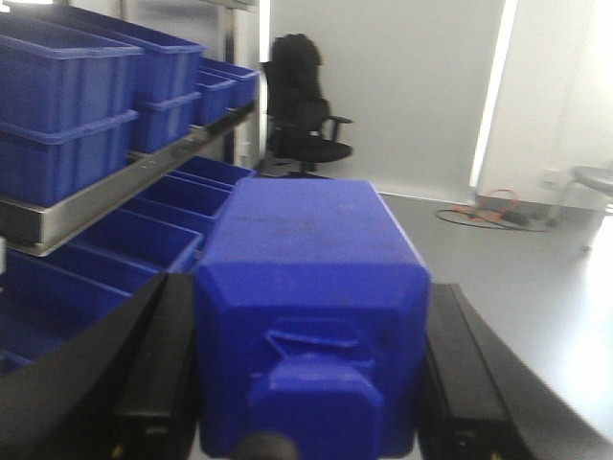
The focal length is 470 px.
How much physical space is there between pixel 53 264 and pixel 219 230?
1.473 metres

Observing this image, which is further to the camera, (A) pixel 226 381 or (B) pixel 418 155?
(B) pixel 418 155

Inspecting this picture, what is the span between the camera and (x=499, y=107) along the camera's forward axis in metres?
4.295

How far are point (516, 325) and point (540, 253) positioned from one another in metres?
1.168

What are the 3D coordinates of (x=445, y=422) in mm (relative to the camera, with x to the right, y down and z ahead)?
(23, 32, 72)

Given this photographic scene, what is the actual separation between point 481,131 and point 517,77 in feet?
1.786

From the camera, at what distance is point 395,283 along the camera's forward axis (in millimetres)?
81

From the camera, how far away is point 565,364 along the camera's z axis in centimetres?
238.5

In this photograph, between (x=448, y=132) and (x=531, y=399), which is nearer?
(x=531, y=399)

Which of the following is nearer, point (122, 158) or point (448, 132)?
point (122, 158)

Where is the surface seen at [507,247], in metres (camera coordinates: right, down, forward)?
(1.642, 0.300, 3.661)

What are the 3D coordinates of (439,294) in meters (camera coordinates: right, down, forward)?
(0.032, 0.019, 0.103)

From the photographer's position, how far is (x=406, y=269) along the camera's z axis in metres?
0.083

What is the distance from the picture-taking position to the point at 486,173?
446.0 cm

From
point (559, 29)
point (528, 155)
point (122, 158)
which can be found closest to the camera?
point (122, 158)

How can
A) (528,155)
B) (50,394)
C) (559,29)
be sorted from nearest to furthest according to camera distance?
(50,394)
(559,29)
(528,155)

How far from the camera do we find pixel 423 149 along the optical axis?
4.527 metres

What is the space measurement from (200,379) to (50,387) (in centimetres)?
2.7

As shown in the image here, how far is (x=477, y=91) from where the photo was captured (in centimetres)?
427.3

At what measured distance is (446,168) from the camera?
14.823 ft

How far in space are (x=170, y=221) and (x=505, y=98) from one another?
3559mm

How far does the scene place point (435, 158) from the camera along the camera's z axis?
4.521 metres

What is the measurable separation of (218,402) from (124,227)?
1.934 metres
